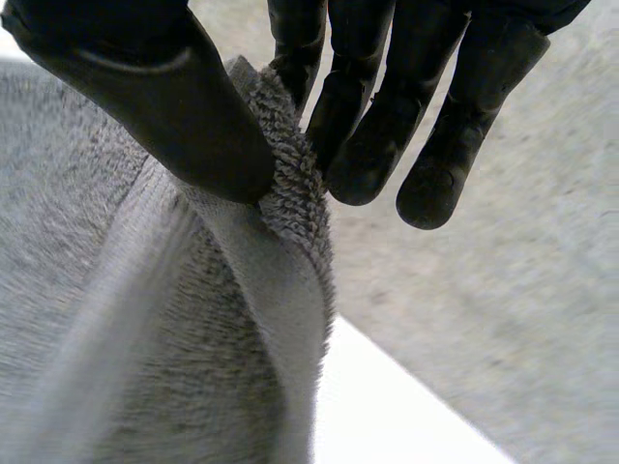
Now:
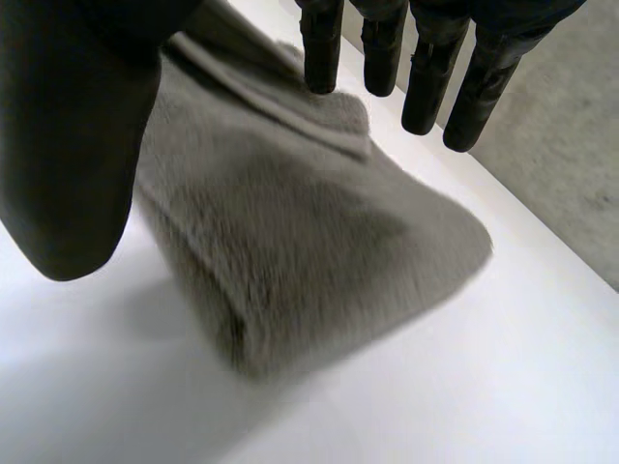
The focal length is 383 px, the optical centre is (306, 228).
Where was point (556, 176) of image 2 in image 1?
[346, 279]
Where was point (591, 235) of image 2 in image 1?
[379, 325]
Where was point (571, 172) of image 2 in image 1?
[355, 275]
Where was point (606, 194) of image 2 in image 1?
[381, 291]
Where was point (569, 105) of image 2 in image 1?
[342, 224]
